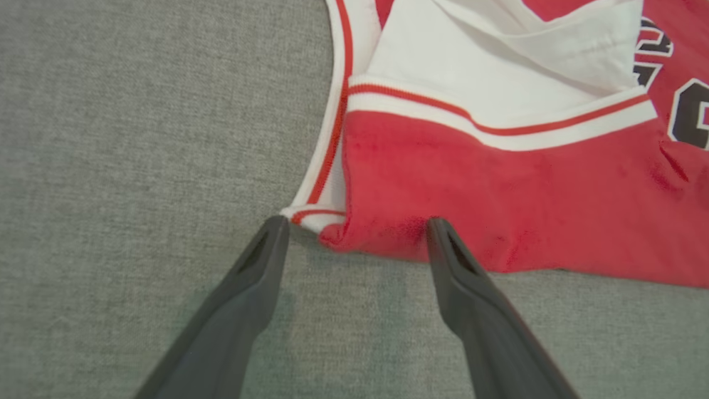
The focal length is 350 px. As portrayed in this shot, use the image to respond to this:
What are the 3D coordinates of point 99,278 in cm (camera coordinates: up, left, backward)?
(-2.4, 7.8, -10.2)

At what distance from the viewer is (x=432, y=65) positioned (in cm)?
15.0

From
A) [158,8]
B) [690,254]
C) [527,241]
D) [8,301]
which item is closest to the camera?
[8,301]

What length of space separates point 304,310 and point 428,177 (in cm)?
6.5

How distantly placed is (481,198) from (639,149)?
0.10m

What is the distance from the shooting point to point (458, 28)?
159 mm

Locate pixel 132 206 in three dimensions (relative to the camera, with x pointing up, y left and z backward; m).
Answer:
(-0.002, 0.071, -0.108)

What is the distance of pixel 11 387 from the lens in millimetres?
90

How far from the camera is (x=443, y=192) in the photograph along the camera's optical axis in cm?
12.9

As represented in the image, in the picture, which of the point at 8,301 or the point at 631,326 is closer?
the point at 8,301

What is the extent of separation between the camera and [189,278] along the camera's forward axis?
0.360 feet

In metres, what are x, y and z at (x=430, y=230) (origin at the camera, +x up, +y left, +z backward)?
(-0.009, -0.022, -0.103)

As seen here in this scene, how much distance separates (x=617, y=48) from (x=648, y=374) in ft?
0.52

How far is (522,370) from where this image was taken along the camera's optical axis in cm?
6.2

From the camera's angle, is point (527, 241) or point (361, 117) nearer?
point (361, 117)

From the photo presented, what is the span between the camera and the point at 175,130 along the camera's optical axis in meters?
0.12

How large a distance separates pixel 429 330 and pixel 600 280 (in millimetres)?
94

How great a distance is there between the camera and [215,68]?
0.13 metres

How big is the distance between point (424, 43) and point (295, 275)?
11.0 cm

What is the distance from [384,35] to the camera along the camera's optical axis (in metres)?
0.14

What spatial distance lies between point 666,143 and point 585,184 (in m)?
0.06

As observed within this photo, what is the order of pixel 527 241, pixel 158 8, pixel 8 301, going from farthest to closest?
pixel 527 241 > pixel 158 8 > pixel 8 301
